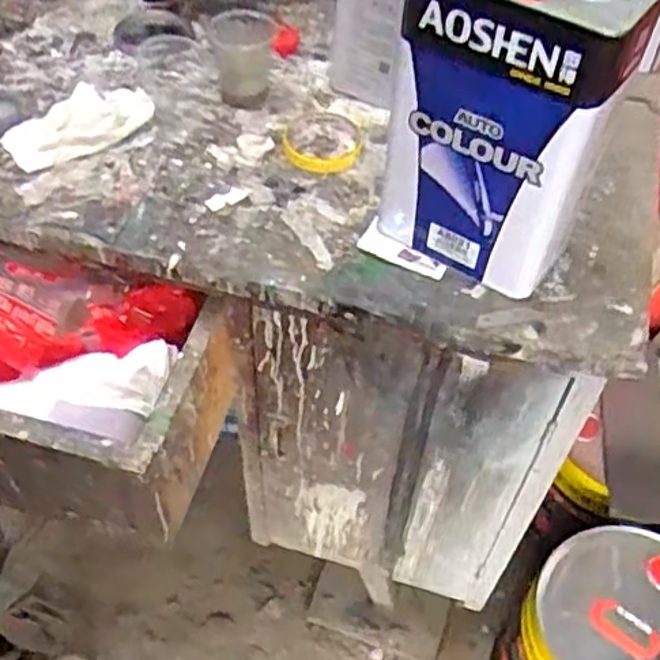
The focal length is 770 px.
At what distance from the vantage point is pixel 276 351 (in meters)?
0.842

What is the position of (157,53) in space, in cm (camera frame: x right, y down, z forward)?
(-20.2, -32.1, 92.2)

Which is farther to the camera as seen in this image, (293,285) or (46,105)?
(46,105)

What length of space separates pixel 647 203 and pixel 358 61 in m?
0.344

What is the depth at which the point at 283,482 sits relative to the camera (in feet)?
3.531

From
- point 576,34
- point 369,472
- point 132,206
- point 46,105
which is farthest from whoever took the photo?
point 369,472

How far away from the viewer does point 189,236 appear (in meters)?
0.761

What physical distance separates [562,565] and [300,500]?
1.285 feet

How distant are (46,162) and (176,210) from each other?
0.146 metres

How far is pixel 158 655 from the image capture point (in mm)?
1324

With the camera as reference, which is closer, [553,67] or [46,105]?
[553,67]

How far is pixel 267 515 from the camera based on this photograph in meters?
1.166

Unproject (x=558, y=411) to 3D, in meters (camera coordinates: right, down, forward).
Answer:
(0.226, 0.082, 0.778)

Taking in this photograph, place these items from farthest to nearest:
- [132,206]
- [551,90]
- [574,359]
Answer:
[132,206] > [574,359] > [551,90]

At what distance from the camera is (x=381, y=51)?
0.826 meters

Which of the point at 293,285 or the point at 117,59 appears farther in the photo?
the point at 117,59

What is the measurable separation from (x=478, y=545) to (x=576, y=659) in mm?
334

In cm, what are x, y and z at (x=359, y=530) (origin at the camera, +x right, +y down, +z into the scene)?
(4.3, 28.9, 110.4)

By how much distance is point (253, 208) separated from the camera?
0.785 meters

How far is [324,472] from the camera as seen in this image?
101.8cm

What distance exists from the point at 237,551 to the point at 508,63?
1.111m

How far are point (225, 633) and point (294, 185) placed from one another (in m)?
0.904

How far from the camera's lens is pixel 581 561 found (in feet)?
3.606
